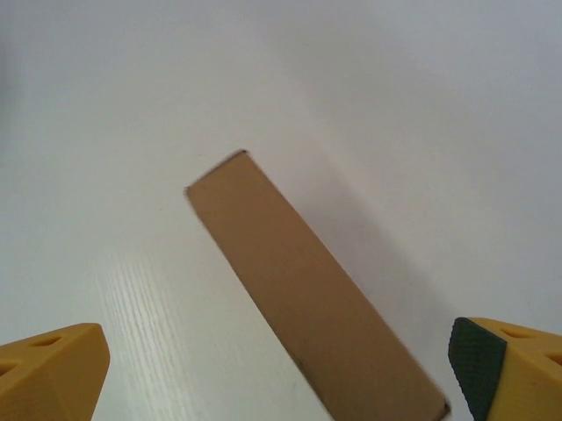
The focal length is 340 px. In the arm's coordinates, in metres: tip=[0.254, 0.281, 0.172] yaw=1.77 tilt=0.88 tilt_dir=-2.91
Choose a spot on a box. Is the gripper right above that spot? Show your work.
Box: at (299, 280)
Where the gripper would land: (290, 347)
Offset right in the picture ≈ 0.003 m
Offset up in the picture ≈ 0.027 m
Picture right, in the arm's axes = (cos(yaw), sin(yaw)) = (cos(1.77), sin(1.77)) = (-0.198, 0.980)
Picture up, in the arm's axes = (-sin(yaw), cos(yaw)) = (-0.980, -0.198)
Move = offset right · picture right + offset up · picture up = 0.003 · (-0.198, 0.980) + 0.027 · (-0.980, -0.198) = (-0.027, -0.002) m
Target = tip + move = (0.254, 0.281) + (-0.027, -0.002) = (0.227, 0.279) m
Distance to move = √((-0.027)² + (-0.002)²) = 0.027 m
Lined up (within 0.02 m)? 0.027 ≥ 0.02, so no
